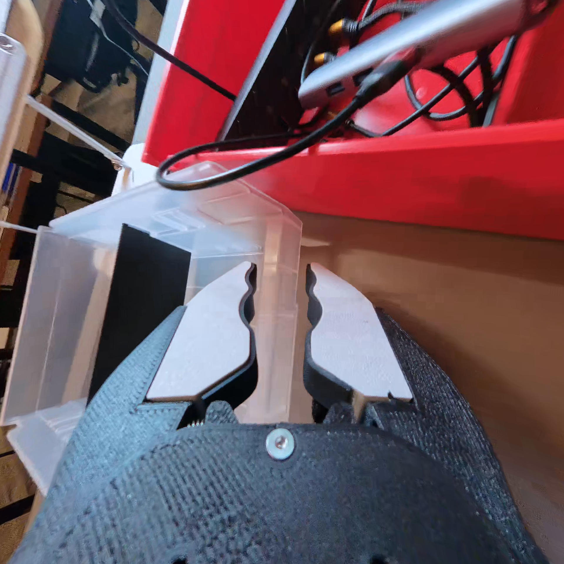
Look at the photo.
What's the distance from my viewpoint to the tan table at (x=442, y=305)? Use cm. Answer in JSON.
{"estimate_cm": 14.5}
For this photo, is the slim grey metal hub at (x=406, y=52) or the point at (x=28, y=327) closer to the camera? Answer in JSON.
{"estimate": "slim grey metal hub at (x=406, y=52)"}
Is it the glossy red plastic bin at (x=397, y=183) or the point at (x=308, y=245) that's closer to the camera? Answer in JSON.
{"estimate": "glossy red plastic bin at (x=397, y=183)"}
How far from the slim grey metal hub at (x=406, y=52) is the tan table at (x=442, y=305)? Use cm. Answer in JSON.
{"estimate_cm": 12.6}
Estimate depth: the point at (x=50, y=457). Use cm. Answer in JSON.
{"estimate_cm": 19.4}
